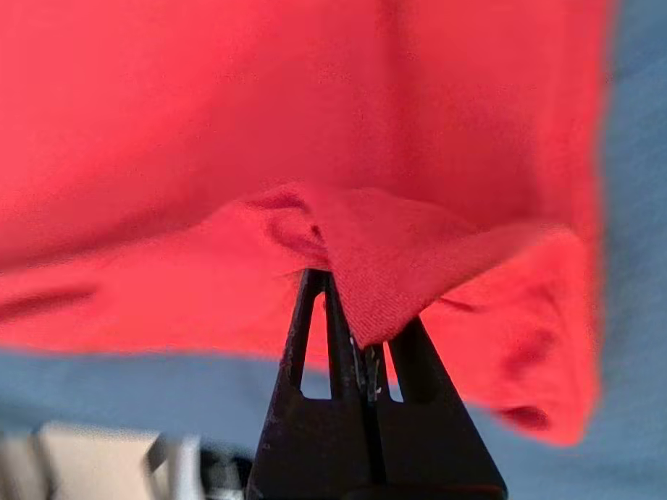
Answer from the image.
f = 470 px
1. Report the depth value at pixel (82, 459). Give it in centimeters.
121.6 cm.
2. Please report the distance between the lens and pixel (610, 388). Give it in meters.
0.222 m.
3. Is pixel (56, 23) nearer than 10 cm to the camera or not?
No.
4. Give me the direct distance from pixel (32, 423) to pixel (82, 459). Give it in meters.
1.018 m.
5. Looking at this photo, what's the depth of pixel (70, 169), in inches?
9.5 in.
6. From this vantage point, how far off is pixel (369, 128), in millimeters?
207 mm.
